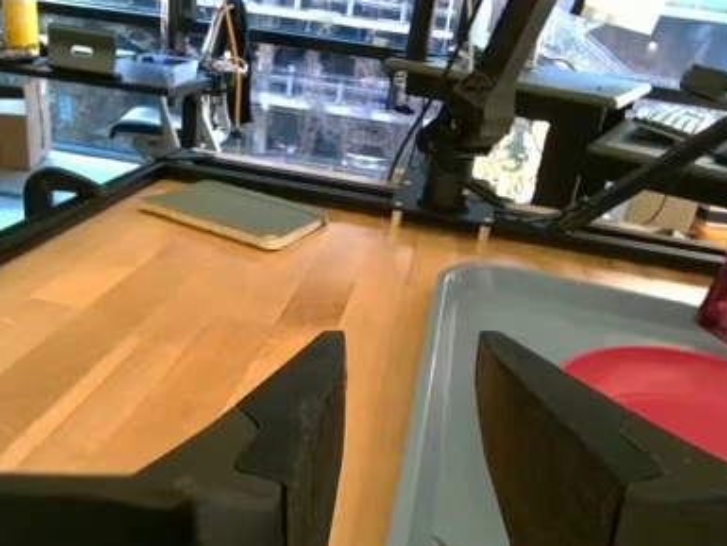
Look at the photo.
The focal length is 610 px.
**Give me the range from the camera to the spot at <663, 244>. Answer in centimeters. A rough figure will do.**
Approximately 78 cm

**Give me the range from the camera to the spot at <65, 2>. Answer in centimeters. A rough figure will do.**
Approximately 317 cm

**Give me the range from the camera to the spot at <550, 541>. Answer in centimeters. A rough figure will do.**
Approximately 8 cm

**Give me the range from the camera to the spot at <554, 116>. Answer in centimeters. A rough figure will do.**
Approximately 115 cm

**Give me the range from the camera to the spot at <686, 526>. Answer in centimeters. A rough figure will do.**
Approximately 5 cm

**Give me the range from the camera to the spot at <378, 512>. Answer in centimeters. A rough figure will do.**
Approximately 32 cm

